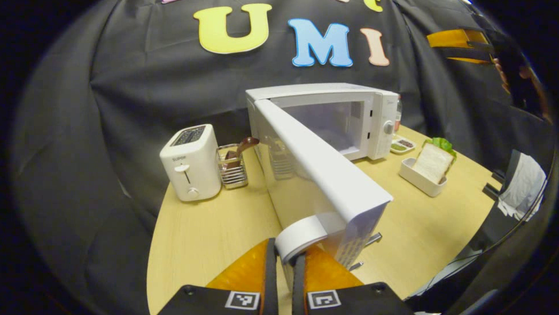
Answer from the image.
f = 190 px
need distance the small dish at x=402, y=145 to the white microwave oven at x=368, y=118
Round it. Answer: 31 centimeters
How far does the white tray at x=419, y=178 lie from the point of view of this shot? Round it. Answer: 43 centimeters
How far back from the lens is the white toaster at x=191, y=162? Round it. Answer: 42 centimeters
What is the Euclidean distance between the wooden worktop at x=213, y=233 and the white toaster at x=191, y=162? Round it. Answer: 20 centimeters
